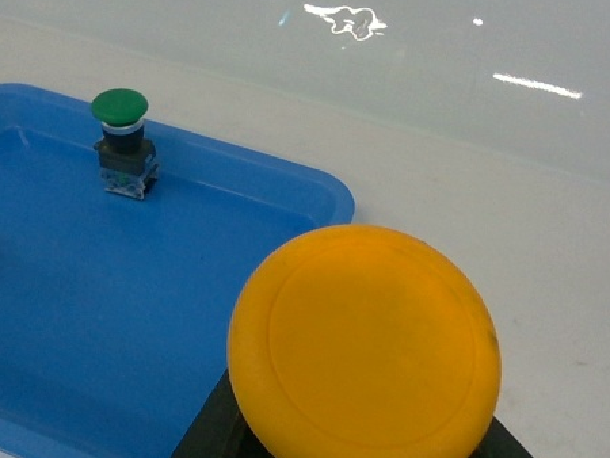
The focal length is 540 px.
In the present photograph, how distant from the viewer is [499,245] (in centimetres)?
43.2

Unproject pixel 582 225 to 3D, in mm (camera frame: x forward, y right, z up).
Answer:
(460, 231, 2)

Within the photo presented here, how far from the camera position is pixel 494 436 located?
0.074m

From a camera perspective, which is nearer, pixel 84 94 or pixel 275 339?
pixel 275 339

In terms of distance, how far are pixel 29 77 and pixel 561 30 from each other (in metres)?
0.490

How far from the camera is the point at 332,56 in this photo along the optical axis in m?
0.535

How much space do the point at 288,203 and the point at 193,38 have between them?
0.251 m

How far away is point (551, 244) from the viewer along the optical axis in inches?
17.31

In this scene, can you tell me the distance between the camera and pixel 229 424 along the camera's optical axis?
72 mm

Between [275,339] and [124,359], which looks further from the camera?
[124,359]

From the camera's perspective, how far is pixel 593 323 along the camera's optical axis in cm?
38.9

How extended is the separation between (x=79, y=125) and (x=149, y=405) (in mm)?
249

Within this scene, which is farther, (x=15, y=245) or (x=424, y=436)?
(x=15, y=245)

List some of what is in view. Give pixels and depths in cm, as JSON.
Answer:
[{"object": "yellow button", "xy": [365, 358], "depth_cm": 7.1}]

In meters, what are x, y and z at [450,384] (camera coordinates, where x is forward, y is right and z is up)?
(0.070, 0.019, -0.020)

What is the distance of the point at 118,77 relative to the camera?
53.5cm

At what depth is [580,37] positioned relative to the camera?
0.483 metres

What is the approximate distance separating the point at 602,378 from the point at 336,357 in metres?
0.353
